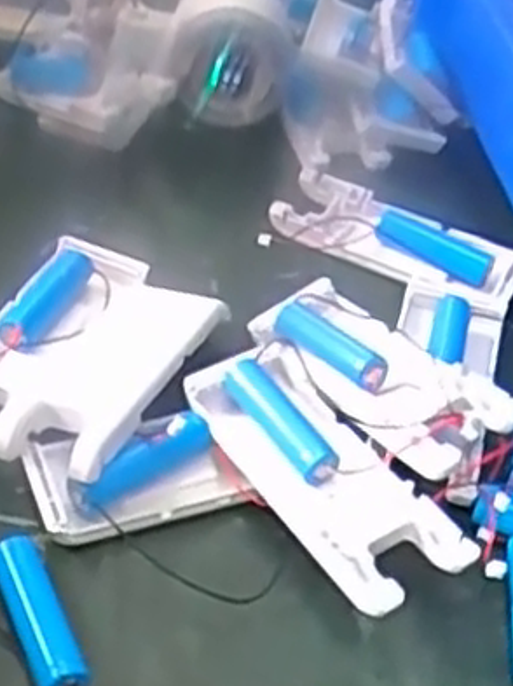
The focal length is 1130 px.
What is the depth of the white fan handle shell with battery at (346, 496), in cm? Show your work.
Edge pixels: (184, 378), (401, 605)
Physical size ~ 10.1 cm
Size in the image = sqrt((401 - 184)**2 + (605 - 378)**2) = 314 px
Distance = focal length * physical size / size in the image = 1130 * 10.1 / 314 = 36.3 cm
